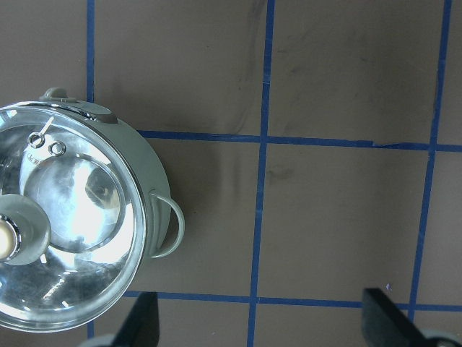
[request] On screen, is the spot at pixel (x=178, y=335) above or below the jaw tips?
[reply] below
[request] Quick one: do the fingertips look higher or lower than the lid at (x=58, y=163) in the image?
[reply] lower
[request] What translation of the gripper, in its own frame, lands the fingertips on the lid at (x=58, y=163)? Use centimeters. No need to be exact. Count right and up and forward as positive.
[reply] (-23, 5, 26)
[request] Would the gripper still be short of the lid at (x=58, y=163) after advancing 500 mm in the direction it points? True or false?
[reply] false
